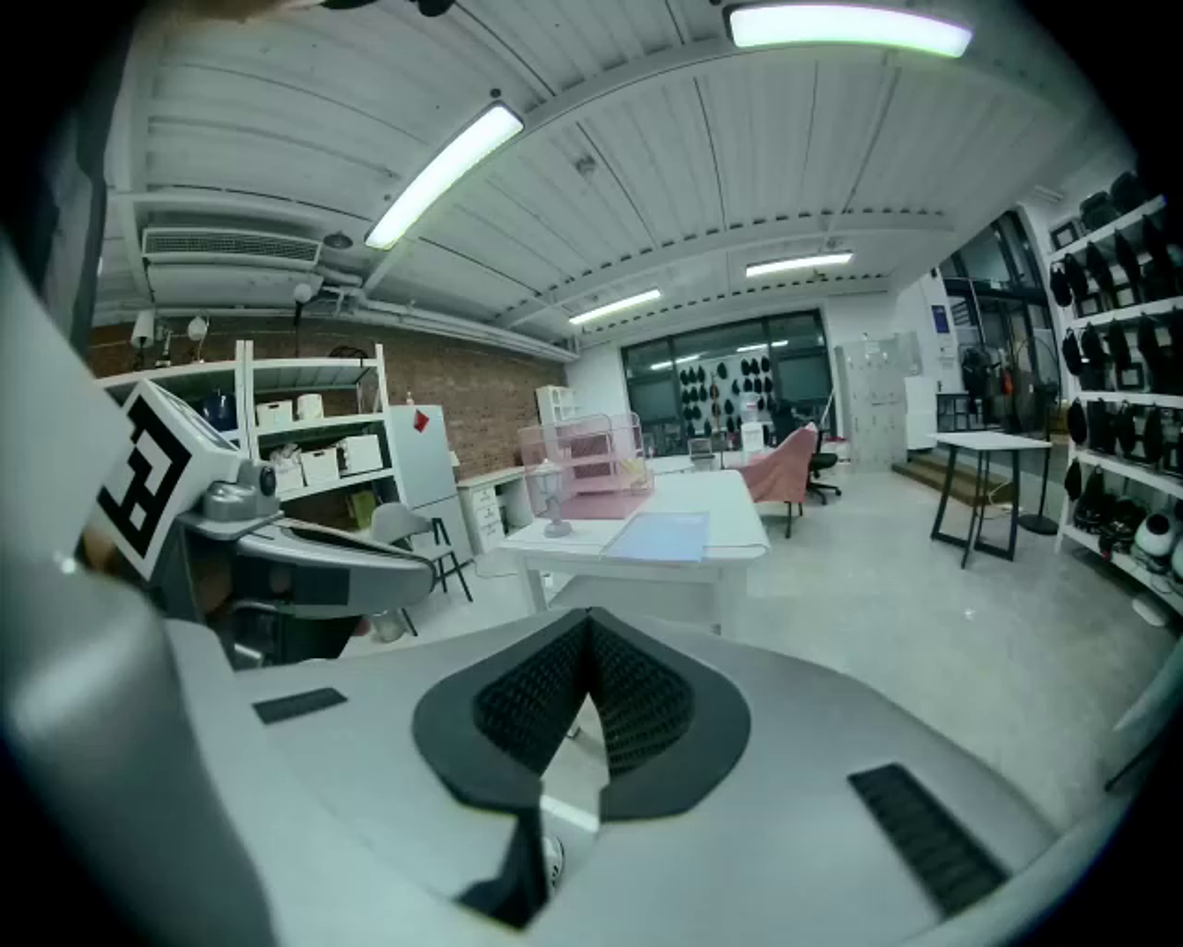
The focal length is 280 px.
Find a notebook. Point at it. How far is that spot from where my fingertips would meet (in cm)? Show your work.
Where the fingertips would meet: pixel (570, 602), depth ≈ 10.7 cm
Notebook: pixel (660, 535), depth ≈ 56.3 cm
Forward = object depth − fingertip depth = 56.3 − 10.7 = 45.6 cm
Right of the fingertips ≈ 16.0 cm
Down from the fingertips ≈ 8.1 cm
Distance = √(forward² + right² + down²) = √(45.6² + 16.0² + 8.1²) = 49.0 cm
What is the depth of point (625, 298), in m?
3.00
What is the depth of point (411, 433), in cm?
209.7
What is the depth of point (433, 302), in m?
2.81
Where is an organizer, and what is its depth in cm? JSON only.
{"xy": [592, 465], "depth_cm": 74.4}
